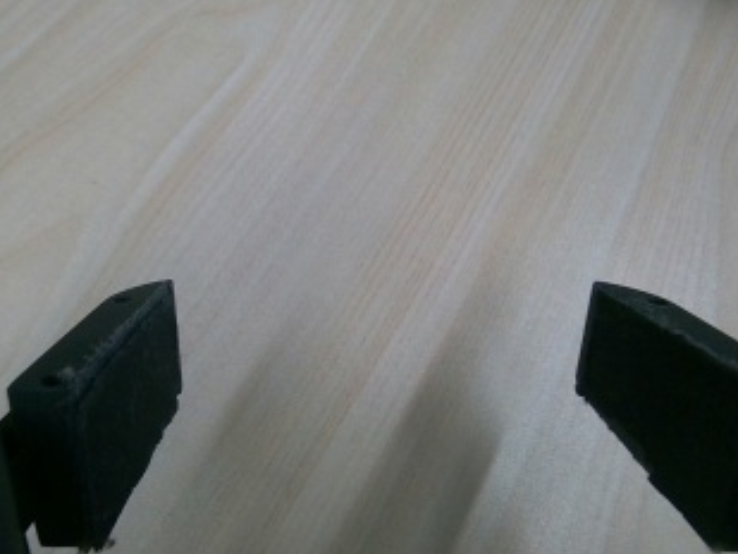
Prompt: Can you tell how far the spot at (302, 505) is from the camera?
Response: 11.7 cm

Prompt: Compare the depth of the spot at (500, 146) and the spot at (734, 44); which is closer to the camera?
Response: the spot at (500, 146)

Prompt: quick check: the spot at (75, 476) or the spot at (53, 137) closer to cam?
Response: the spot at (75, 476)

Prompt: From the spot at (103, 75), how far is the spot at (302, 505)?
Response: 13.8 cm

